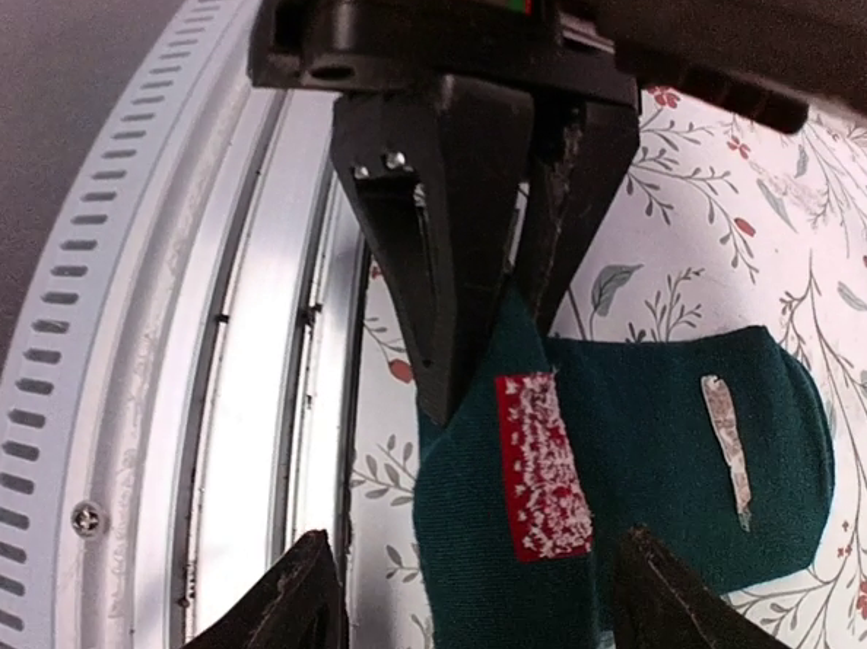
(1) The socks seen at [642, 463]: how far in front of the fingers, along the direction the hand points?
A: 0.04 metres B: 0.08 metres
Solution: A
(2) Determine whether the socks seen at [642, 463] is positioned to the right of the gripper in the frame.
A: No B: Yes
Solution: B
